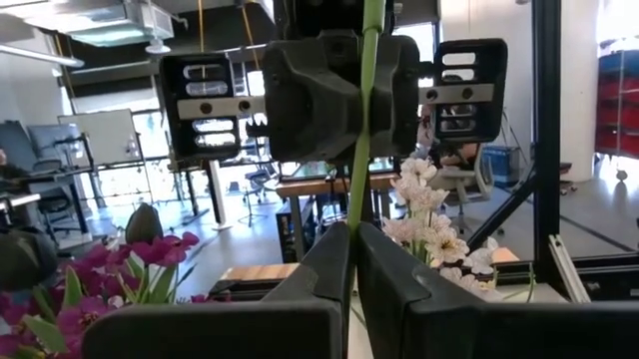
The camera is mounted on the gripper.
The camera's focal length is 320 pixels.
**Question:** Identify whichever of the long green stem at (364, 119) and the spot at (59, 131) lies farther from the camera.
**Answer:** The spot at (59, 131).

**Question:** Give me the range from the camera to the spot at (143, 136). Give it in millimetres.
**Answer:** 4146 millimetres.

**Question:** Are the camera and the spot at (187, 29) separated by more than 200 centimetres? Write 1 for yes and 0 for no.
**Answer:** 1

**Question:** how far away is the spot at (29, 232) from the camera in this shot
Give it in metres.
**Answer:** 0.225 metres.

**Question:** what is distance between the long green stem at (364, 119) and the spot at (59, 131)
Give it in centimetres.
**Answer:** 420.0 centimetres.

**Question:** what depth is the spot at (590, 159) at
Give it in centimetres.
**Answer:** 430.2 centimetres.

